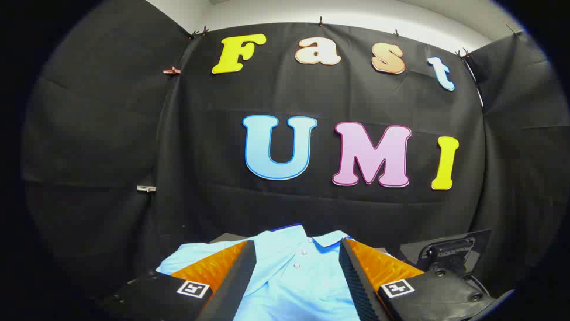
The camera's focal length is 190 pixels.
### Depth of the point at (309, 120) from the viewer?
roughly 829 mm

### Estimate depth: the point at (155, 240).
roughly 731 mm

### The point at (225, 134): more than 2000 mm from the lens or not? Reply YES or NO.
NO

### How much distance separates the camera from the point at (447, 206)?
roughly 711 mm

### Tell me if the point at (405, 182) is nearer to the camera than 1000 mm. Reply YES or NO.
YES

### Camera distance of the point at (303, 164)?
roughly 822 mm

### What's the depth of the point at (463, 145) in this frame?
roughly 712 mm

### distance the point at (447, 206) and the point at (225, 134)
roughly 1207 mm

